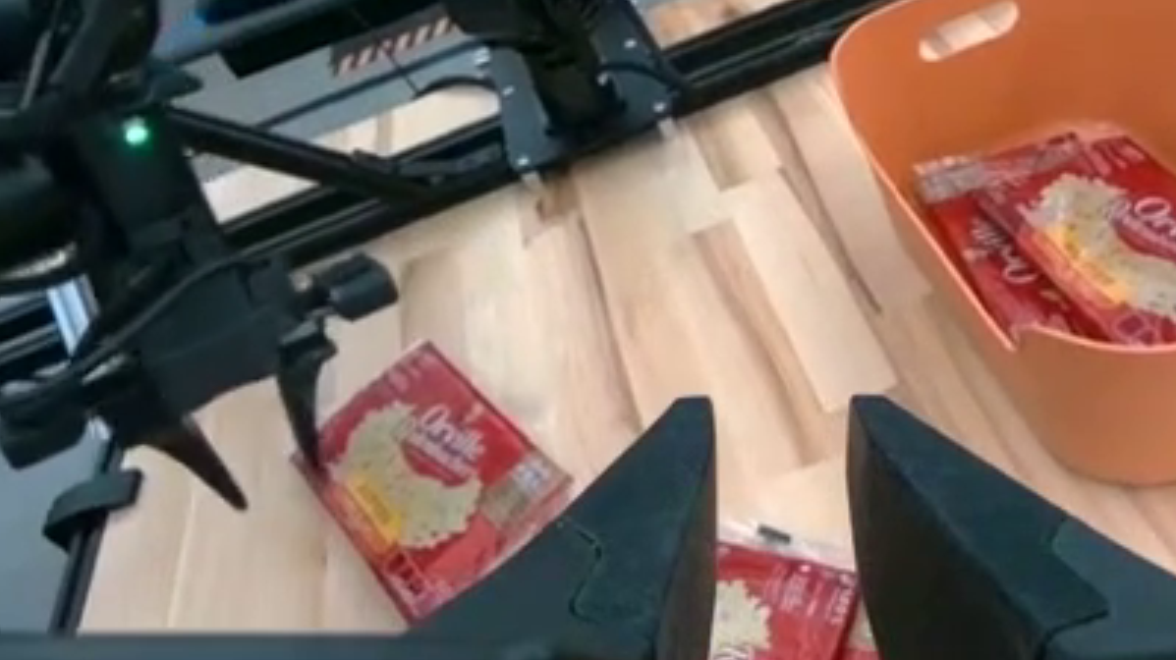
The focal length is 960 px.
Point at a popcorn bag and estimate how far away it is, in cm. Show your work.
Position in the image: (434, 484)
Edge pixels: (352, 541), (502, 416)
Size in the image = √((502 - 352)² + (541 - 416)²) = 195 px
Physical size ≈ 10.0 cm
Depth = focal length × physical size / size in the image = 960 × 10.0 / 195 = 49.2 cm
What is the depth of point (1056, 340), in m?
0.351
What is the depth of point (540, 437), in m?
0.534
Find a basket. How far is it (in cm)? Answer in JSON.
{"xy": [1092, 30], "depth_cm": 54.6}
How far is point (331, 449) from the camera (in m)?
0.549
